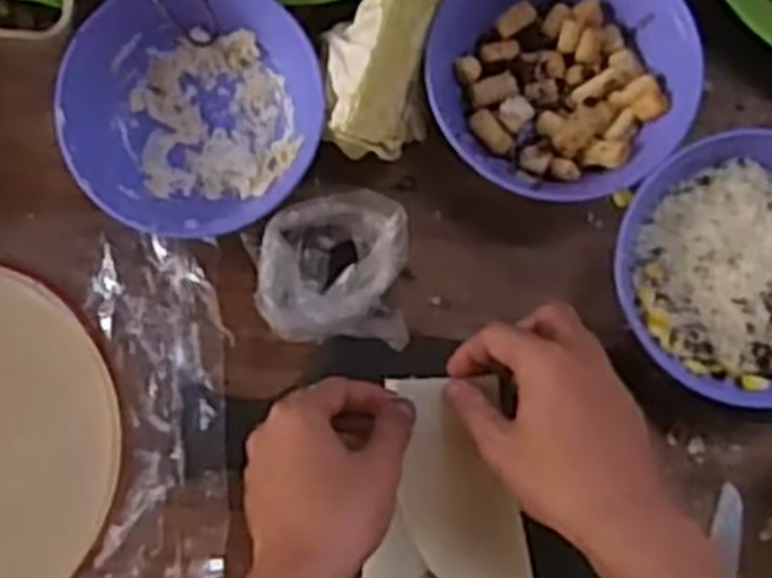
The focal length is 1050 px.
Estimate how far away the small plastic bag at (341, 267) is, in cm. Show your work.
Endpoints: (326, 192), (326, 342)
Real size: about 8.3 cm
Size in the image = 342 - 192 = 150 px
Distance = focal length * real size / size in the image = 1050 * 8.3 / 150 = 58.1 cm
